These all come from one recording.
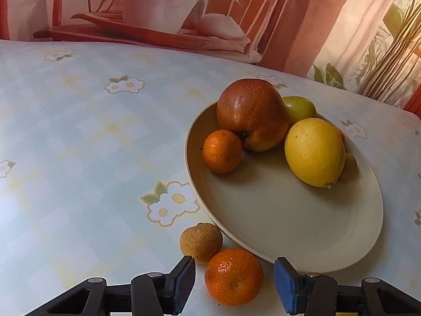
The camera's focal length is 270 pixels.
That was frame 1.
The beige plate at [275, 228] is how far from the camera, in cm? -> 21.7
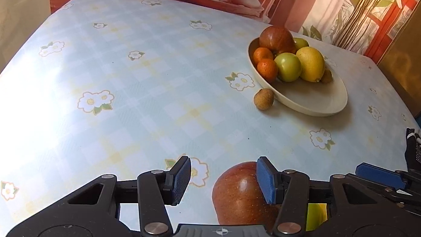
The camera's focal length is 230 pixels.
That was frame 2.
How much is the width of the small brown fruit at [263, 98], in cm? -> 3.1
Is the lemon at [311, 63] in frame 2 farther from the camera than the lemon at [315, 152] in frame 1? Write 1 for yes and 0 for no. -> 1
